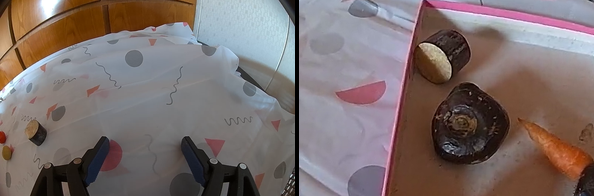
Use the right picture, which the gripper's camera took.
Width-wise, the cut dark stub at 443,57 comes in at 4.2 centimetres.
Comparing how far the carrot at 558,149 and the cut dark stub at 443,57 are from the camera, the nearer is the carrot.
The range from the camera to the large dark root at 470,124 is 20.3 centimetres.
